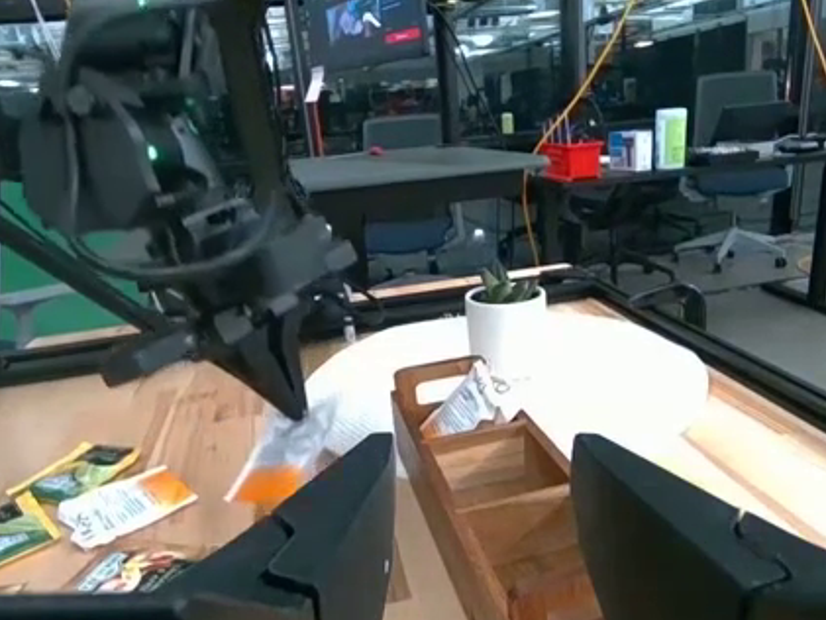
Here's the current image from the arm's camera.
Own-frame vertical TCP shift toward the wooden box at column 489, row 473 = Down
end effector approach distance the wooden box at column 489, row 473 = 10.1 in
